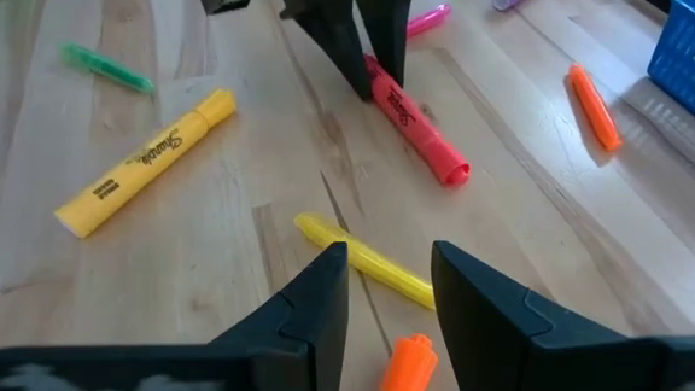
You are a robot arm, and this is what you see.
how far away is the point at x=53, y=47 from the camera in this shot
Give it in centimetres.
=> 30.8
Please determine how far apart the point at x=512, y=383 and the point at x=191, y=205 are. Give it in centimetres.
=> 19.6
Camera-to-point at x=512, y=383 range in centimetres?
=> 6.4
Of the two, the point at x=519, y=366 and the point at x=191, y=205, which is closest to the camera?
=> point at x=519, y=366
Check whether the distance from the camera to the point at x=286, y=170 exceeds 50 cm. Write 1 for yes and 0 for no.
=> 0
Where along the depth axis is the point at x=466, y=350, counting from the camera in centimetres?
=> 8.2
Depth estimate for the point at x=398, y=273, please. Give it in centimetres.
=> 19.2
